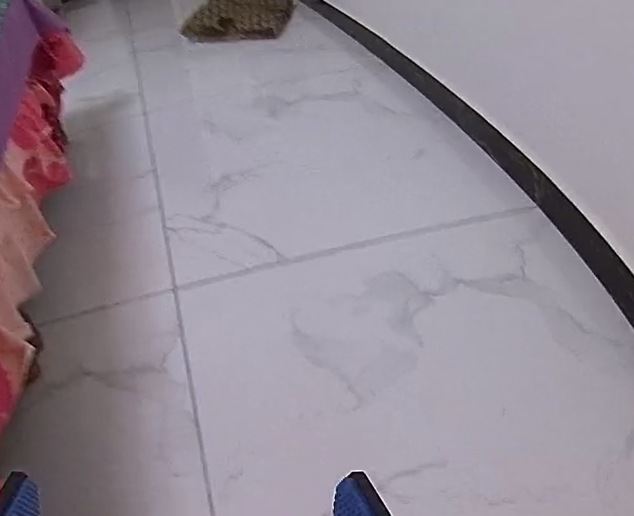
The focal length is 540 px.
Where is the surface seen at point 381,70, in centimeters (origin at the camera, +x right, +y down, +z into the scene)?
(22.6, -59.1, 163.6)

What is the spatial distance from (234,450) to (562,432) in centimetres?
49.3

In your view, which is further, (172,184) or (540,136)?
(172,184)

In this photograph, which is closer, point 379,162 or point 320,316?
point 320,316

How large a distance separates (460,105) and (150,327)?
3.115 feet

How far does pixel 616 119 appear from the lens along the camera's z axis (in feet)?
2.68

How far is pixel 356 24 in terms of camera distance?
180.5 cm

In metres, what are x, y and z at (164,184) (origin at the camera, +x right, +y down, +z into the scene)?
(-0.346, -0.175, 1.211)

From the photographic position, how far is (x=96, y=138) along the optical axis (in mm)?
1431

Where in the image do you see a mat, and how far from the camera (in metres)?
(239,16), 1.974 metres

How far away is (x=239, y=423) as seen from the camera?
2.444 feet

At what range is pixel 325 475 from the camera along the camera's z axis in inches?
26.90

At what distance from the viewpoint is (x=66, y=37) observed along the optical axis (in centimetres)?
129.0

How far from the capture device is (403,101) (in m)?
1.48

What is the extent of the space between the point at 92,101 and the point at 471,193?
1.24m

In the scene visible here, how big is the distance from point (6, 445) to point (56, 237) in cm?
52.9

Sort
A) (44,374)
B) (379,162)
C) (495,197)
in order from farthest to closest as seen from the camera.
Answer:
(379,162) → (495,197) → (44,374)

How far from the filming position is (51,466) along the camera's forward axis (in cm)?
68.5
